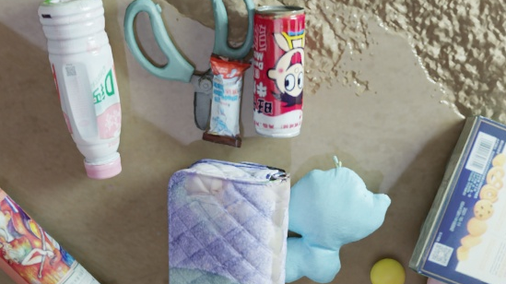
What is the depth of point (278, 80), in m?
0.873
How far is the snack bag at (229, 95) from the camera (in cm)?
91.6
